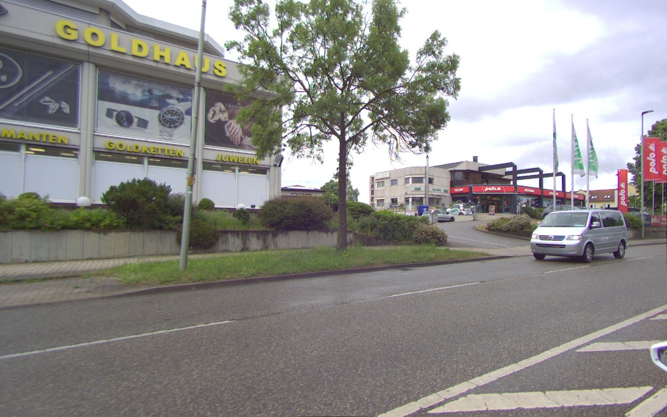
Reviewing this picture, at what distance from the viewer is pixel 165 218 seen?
1441 centimetres

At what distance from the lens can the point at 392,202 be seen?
44958 millimetres

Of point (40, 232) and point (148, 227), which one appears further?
point (148, 227)

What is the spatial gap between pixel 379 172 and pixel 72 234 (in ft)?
151

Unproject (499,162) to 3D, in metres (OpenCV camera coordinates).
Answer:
(23.78, -6.84, 49.86)

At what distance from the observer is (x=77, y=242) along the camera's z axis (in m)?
12.8

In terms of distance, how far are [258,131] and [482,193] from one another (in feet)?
144

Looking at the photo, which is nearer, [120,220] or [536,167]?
[120,220]

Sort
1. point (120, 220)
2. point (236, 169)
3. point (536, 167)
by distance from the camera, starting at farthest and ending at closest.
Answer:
point (536, 167) → point (236, 169) → point (120, 220)

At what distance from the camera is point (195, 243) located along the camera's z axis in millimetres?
14719

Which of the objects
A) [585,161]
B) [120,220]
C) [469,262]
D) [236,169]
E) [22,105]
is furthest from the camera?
[585,161]

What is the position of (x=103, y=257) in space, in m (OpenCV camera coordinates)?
(-9.00, 1.72, 13.24)

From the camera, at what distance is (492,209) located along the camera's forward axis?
45410mm

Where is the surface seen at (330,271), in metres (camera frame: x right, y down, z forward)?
(-0.15, 1.70, 9.98)

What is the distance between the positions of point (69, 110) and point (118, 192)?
22.9 ft

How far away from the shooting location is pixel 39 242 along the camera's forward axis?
1224 centimetres

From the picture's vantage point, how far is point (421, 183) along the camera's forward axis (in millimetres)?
49420

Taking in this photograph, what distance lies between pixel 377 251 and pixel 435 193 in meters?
40.5

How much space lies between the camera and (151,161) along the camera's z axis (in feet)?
68.4

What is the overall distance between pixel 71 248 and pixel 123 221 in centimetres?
193

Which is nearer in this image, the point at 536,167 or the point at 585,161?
the point at 585,161

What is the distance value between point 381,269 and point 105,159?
20214 millimetres

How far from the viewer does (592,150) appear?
26386 mm
